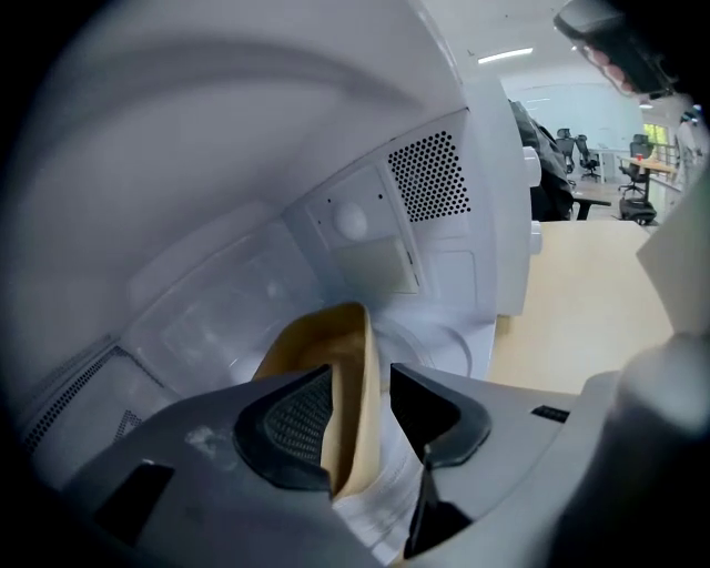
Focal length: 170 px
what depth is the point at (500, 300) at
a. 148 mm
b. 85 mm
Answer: a
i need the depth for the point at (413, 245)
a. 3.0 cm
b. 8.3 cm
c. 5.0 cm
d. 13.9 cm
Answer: d
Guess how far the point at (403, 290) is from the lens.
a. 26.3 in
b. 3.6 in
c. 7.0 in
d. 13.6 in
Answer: c
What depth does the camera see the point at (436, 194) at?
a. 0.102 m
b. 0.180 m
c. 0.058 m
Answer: a
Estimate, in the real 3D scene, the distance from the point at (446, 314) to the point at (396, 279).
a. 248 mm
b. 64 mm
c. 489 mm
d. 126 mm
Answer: b
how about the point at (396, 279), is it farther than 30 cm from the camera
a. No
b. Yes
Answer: a
